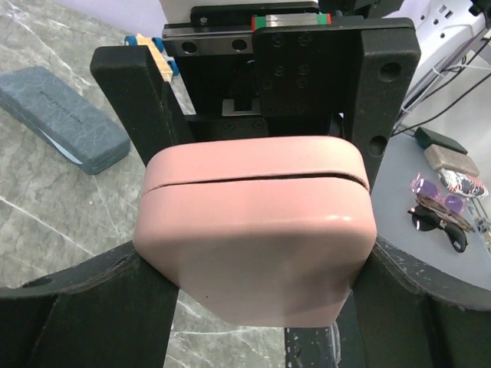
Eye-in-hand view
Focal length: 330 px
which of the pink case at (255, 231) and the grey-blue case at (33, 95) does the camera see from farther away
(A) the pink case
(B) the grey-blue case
(B)

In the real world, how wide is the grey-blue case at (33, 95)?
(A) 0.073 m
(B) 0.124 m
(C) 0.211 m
(A)

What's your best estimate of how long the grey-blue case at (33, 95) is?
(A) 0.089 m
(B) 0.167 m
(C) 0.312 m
(B)

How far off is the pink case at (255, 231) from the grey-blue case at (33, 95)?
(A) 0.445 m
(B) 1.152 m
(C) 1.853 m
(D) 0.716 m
(A)

